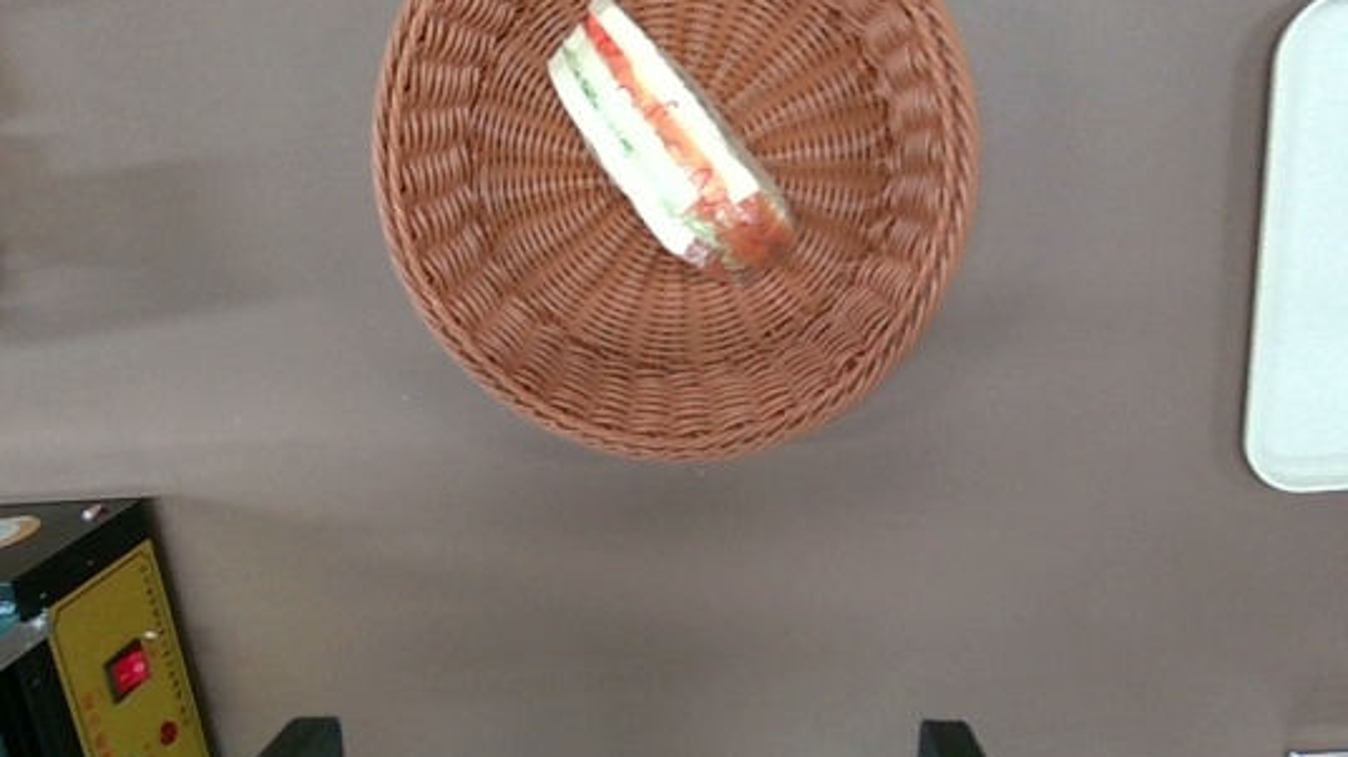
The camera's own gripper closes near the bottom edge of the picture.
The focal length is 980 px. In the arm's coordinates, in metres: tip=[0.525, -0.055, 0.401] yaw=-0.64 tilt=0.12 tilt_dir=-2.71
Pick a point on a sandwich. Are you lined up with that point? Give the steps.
Sandwich: at (667, 137)
Going straight down, the gripper lands at: (724, 330)
Gap right in the image ≈ -0.021 m
Gap up in the image ≈ 0.102 m
Image right, in the arm's axes = (cos(yaw), sin(yaw)) = (cos(-0.64), sin(-0.64)) = (0.802, -0.597)
Image up, in the arm's axes = (-sin(yaw), cos(yaw)) = (0.597, 0.802)
Move = gap right * image right + gap up * image up = -0.021 * (0.802, -0.597) + 0.102 * (0.597, 0.802) = (0.044, 0.094) m
New position = tip + move = (0.525, -0.055) + (0.044, 0.094) = (0.569, 0.039) m
Length of the move = sqrt(0.044^2 + 0.094^2) = 0.104 m
Lined up (within 0.02 m)? 0.104 >= 0.02, so no
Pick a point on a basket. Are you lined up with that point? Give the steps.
Basket: at (506, 310)
Going straight down, the gripper lands at: (724, 330)
Gap right in the image ≈ -0.118 m
Gap up in the image ≈ 0.013 m
Image right, in the arm's axes = (cos(yaw), sin(yaw)) = (cos(-0.64), sin(-0.64)) = (0.802, -0.597)
Image up, in the arm's axes = (-sin(yaw), cos(yaw)) = (0.597, 0.802)
Move = gap right * image right + gap up * image up = -0.118 * (0.802, -0.597) + 0.013 * (0.597, 0.802) = (-0.087, 0.081) m
New position = tip + move = (0.525, -0.055) + (-0.087, 0.081) = (0.438, 0.026) m
Length of the move = sqrt((-0.087)^2 + 0.081^2) = 0.119 m
Lined up (within 0.02 m)? 0.119 >= 0.02, so no
